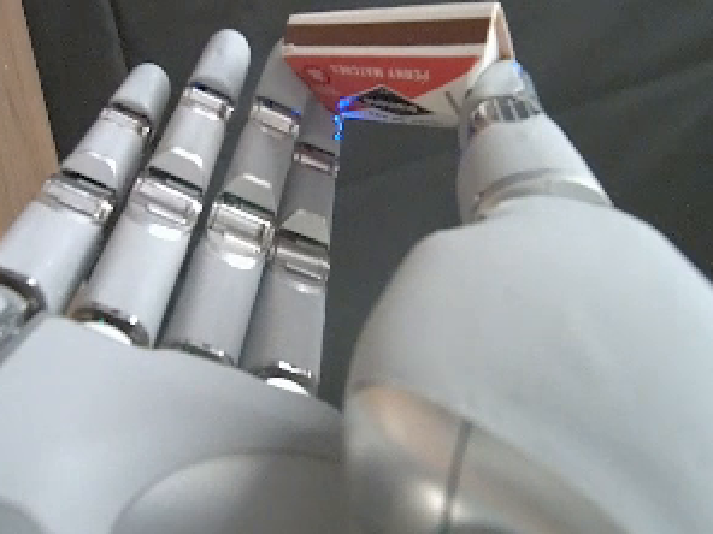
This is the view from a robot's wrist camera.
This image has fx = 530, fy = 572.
Query: From the camera, how far is the spot at pixel [299, 3], in cm? Answer in JSON.
Result: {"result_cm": 53.0}
Query: How far back from the lens is the spot at pixel [362, 251], in cm? Answer in JSON.
Result: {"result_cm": 61.0}
Query: What's the depth to the spot at pixel [350, 294], in cm? Answer in JSON.
Result: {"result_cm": 61.8}
Query: i need the depth for the spot at pixel [10, 116]
Measure in cm. Answer in JSON.
Result: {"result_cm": 38.7}
Query: How far does the spot at pixel [59, 99] lie from the point of view of this shot, in cm? Answer in JSON.
Result: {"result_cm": 48.2}
